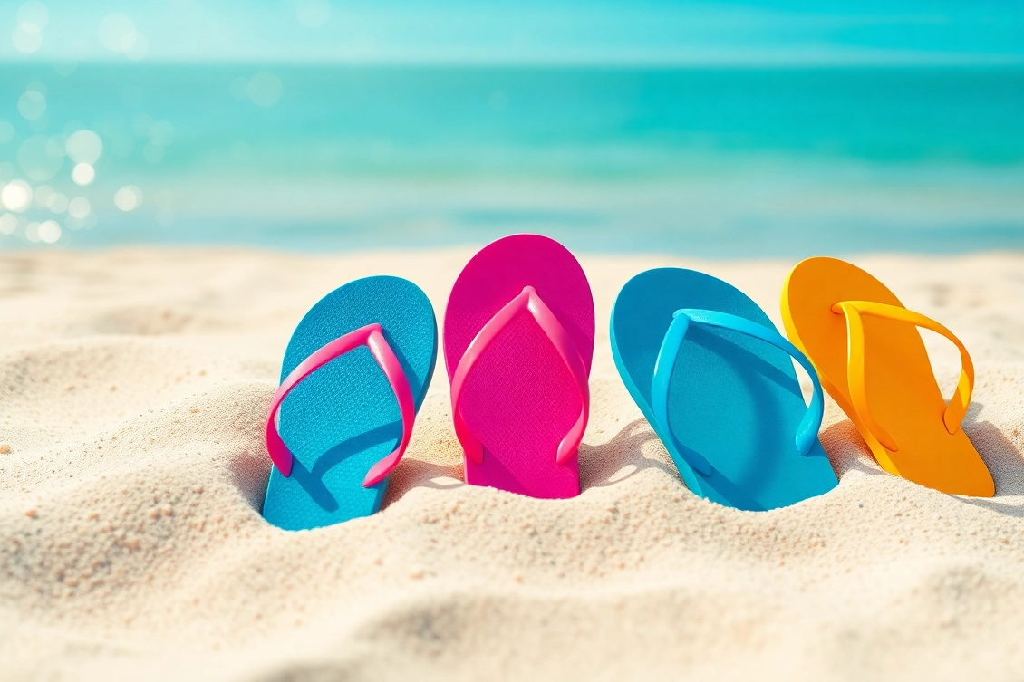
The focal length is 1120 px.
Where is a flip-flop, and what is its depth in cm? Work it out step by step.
Pixel: (520, 364)
Edges: (517, 235), (523, 494)
Size in the image = sqrt((523 - 517)^2 + (494 - 235)^2) = 259 px
Real size: about 17.3 cm
Depth = focal length * real size / size in the image = 1120 * 17.3 / 259 = 74.8 cm
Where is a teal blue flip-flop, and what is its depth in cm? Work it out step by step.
Pixel: (347, 400)
Edges: (298, 527), (396, 279)
Size in the image = sqrt((396 - 298)^2 + (527 - 279)^2) = 267 px
Real size: about 17.5 cm
Depth = focal length * real size / size in the image = 1120 * 17.5 / 267 = 73.4 cm
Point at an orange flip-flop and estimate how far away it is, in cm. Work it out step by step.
Pixel: (884, 374)
Edges: (802, 262), (981, 495)
Size in the image = sqrt((981 - 802)^2 + (495 - 262)^2) = 294 px
Real size: about 20.3 cm
Depth = focal length * real size / size in the image = 1120 * 20.3 / 294 = 77.3 cm
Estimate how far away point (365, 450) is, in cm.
71.9
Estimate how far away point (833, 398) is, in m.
0.754
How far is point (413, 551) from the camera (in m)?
0.595
